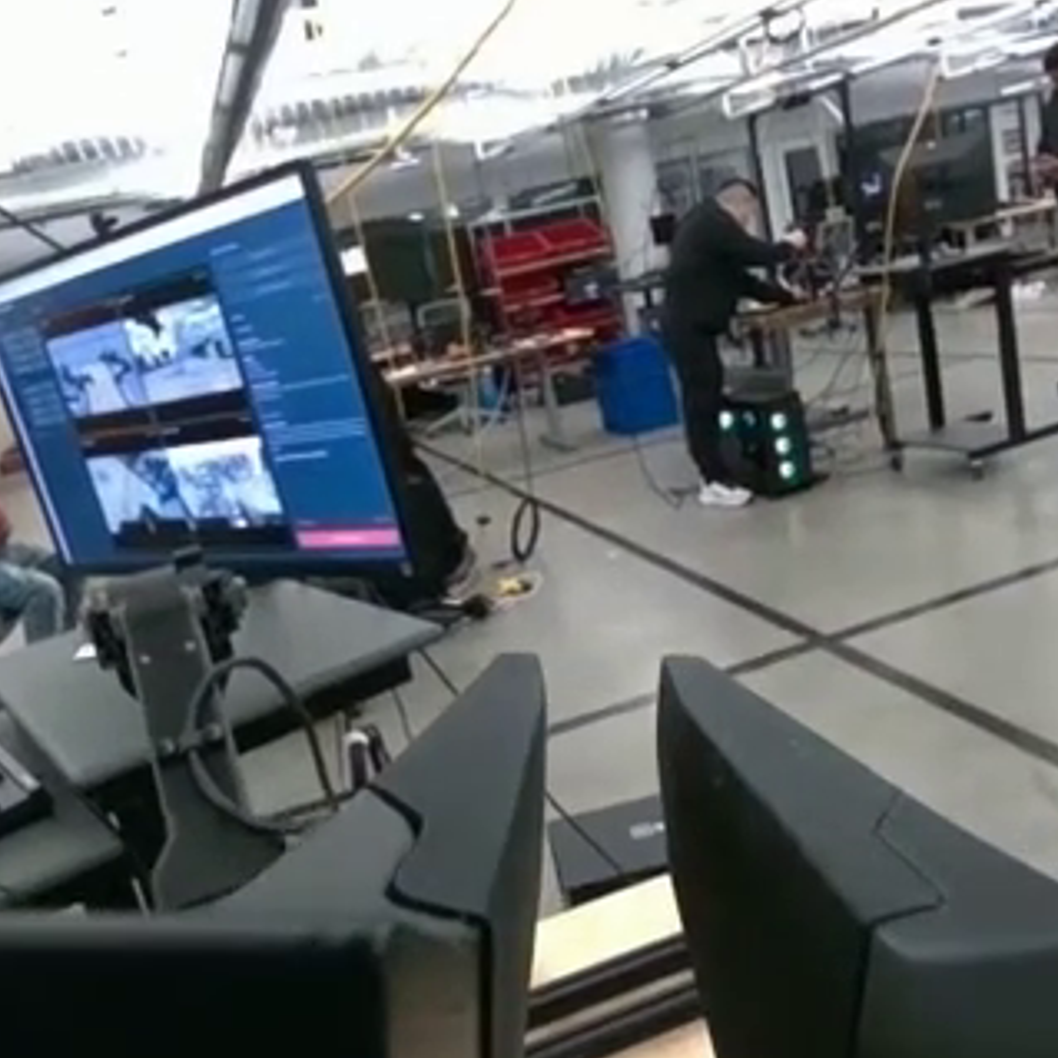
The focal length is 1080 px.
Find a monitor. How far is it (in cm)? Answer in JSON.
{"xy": [170, 339], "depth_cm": 120.4}
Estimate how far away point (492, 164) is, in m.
5.933
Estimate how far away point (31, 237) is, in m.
5.466
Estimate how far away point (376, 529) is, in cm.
111.6
